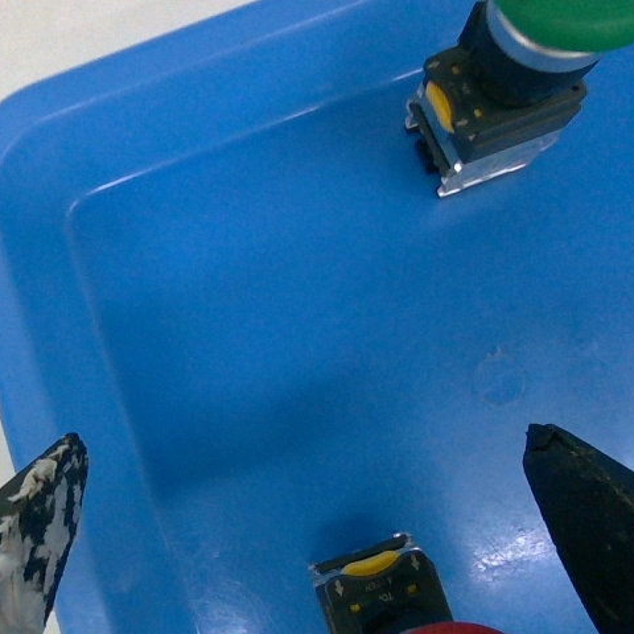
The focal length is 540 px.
> How far is the green button at (569, 25) in front of your fingers, counting only the direction they point?
Approx. 4.6 cm.
> How far is the yellow button at (375, 564) in front of your fingers, counting only the direction they point?
Approx. 1.1 cm.
> How far must the arm move sideways so the gripper is aligned with the yellow button at (375, 564)?
Right 1.9 cm.
> What direction, left or right, puts the gripper in line with the green button at (569, 25)?
Right.
> Where is the yellow button at (375, 564) vertically relative to where my hand is pointing, in the wrist camera image?
Down 4.8 cm.
